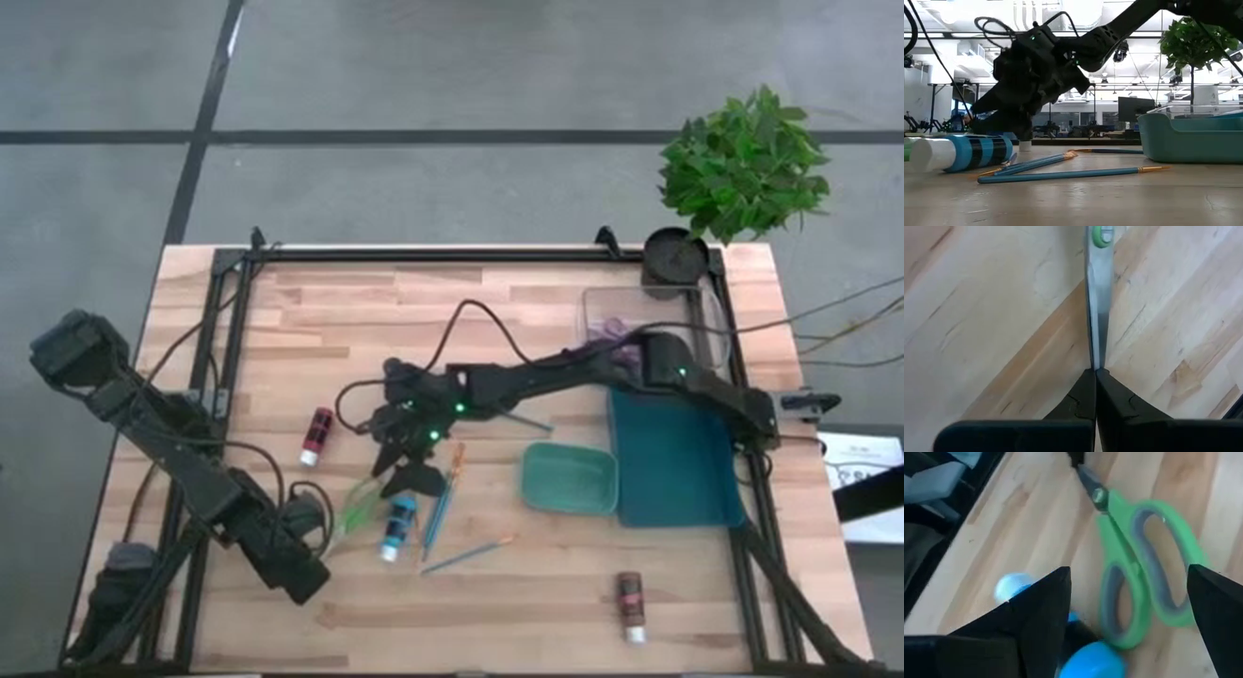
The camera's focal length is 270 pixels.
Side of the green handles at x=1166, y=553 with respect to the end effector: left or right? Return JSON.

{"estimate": "right"}

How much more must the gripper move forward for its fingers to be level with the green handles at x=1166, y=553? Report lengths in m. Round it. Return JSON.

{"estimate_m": 0.05}

